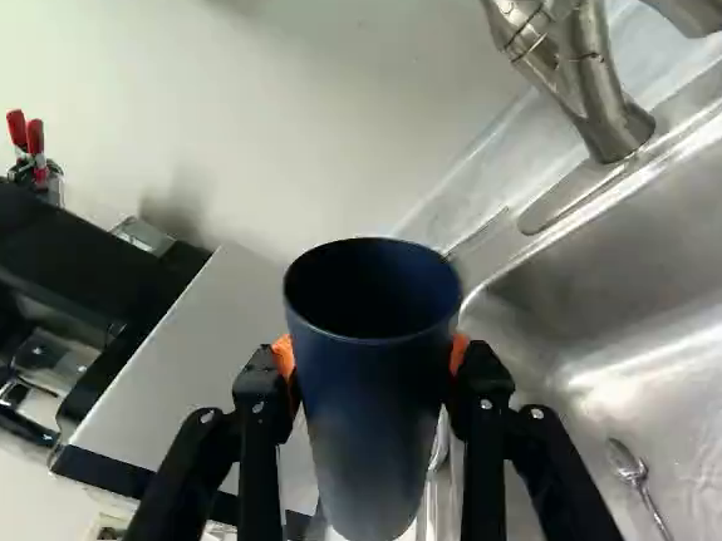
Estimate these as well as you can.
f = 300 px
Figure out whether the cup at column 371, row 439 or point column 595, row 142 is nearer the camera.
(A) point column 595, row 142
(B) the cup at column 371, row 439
(B)
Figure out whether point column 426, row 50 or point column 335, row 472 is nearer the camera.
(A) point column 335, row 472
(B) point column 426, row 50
(A)
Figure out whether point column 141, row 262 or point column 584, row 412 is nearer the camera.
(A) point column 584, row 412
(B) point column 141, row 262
(A)
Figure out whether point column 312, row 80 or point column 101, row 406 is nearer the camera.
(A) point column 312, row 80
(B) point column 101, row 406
(B)
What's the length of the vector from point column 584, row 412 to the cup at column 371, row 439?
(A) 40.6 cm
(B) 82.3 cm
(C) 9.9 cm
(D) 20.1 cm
(A)
